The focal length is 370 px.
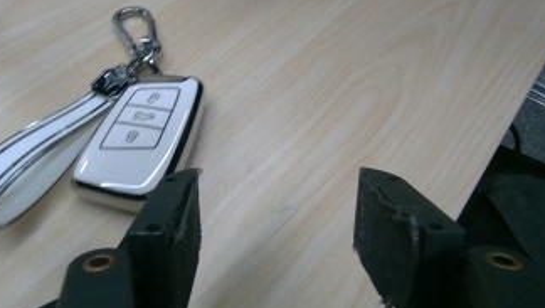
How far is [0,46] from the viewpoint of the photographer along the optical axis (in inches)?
7.46

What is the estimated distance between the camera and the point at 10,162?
5.14 inches

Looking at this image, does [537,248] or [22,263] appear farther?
[537,248]

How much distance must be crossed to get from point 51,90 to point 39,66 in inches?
0.75

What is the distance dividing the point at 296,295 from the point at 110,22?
0.593ft

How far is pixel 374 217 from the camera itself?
9.1 centimetres

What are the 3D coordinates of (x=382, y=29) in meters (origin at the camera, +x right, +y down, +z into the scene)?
(0.067, -0.076, 0.230)

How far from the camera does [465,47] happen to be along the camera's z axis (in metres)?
0.23

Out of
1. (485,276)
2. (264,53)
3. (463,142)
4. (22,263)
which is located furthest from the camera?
(264,53)

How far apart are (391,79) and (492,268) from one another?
15.6 cm

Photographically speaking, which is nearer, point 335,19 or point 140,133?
point 140,133

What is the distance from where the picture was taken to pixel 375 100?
0.642 ft

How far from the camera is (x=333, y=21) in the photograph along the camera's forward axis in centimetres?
23.1

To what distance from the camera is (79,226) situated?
0.14m

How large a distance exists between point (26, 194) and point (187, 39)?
0.389 ft

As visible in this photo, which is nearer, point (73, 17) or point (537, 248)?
point (73, 17)

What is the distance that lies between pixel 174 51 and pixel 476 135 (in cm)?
16.4

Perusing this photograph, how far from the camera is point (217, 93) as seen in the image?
18.7 centimetres

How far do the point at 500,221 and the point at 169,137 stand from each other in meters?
0.27

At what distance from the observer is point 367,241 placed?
9.4 cm

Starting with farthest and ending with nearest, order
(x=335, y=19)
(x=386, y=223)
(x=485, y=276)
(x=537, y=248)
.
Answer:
1. (x=537, y=248)
2. (x=335, y=19)
3. (x=386, y=223)
4. (x=485, y=276)

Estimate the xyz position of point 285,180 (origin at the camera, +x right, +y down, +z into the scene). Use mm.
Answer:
(5, 12, 162)

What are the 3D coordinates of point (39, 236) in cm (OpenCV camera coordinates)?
(-9.1, 3.2, 13.6)
